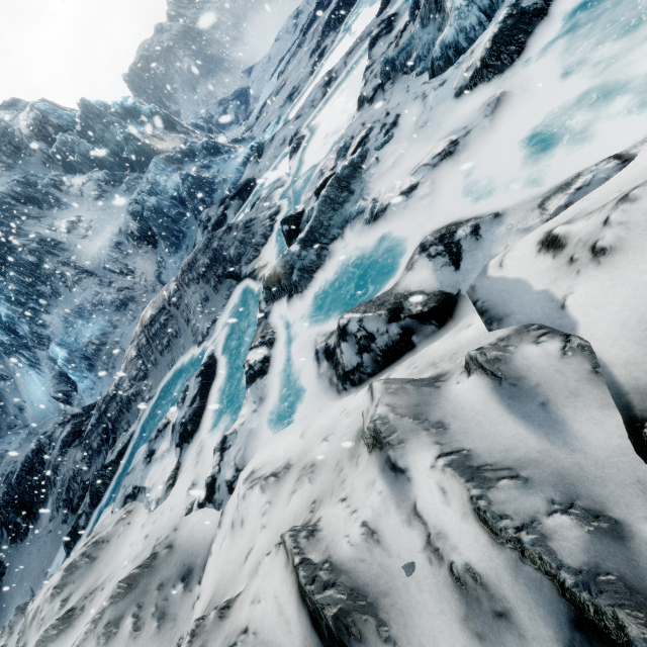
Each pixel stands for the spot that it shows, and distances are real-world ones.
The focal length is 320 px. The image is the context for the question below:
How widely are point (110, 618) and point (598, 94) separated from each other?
9674 millimetres

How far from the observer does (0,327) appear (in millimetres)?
28094

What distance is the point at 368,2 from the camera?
63.7 ft

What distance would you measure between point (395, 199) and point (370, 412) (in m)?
4.28

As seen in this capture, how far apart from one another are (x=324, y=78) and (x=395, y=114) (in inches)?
410

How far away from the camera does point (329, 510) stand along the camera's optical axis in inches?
108

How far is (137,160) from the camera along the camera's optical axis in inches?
1330

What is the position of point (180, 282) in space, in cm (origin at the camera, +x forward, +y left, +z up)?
(1316, 582, 167)

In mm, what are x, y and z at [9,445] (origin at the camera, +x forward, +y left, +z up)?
(28578, 27730, -10761)

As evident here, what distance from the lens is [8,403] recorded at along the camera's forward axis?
33.9 meters

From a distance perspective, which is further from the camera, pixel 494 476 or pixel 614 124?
pixel 614 124

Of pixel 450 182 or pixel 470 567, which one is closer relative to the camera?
pixel 470 567

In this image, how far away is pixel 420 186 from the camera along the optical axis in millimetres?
5422

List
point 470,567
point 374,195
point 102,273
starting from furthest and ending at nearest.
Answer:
point 102,273 > point 374,195 > point 470,567

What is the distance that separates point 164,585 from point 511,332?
584 centimetres

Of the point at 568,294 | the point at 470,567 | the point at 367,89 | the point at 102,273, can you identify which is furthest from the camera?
the point at 102,273

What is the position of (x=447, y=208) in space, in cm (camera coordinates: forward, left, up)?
(486, -186, 172)

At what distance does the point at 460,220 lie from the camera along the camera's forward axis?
433 cm

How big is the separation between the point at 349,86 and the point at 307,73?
10.8 metres

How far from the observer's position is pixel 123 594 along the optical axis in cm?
493

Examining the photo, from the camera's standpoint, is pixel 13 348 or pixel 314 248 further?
pixel 13 348

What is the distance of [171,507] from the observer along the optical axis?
638cm

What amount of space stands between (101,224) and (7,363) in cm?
1810
